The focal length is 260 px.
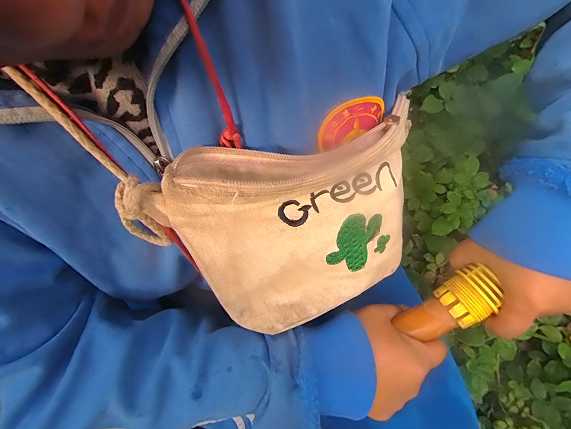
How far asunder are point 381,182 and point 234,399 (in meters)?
0.19

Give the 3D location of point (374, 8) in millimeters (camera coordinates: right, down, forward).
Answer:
(45, -103, 132)

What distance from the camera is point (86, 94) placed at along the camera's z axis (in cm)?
14.1

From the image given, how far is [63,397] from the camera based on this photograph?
16.7 centimetres

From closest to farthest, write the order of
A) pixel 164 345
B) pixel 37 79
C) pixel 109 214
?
pixel 37 79 → pixel 109 214 → pixel 164 345

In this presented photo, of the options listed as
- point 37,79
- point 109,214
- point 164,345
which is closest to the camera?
point 37,79

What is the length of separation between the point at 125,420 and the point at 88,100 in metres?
0.20

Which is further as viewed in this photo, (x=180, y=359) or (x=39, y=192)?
(x=180, y=359)

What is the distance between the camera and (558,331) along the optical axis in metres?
0.40

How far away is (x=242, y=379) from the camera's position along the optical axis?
7.50 inches

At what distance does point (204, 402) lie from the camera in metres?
0.18

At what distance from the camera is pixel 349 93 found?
0.524 feet

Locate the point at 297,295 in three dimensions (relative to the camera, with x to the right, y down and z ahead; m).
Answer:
(0.009, 0.063, 0.203)

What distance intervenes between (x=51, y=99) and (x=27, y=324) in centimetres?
13.6

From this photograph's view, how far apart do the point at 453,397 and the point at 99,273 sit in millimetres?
318

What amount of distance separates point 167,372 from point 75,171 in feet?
0.47

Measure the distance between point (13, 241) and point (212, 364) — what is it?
0.475ft

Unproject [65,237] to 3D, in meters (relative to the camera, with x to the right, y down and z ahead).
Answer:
(-0.132, 0.014, 0.160)

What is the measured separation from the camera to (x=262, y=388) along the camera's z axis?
0.622 ft

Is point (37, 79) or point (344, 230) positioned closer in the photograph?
point (37, 79)

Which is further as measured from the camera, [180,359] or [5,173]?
[180,359]

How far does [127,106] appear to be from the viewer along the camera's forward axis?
0.466ft

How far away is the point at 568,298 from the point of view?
0.17 m
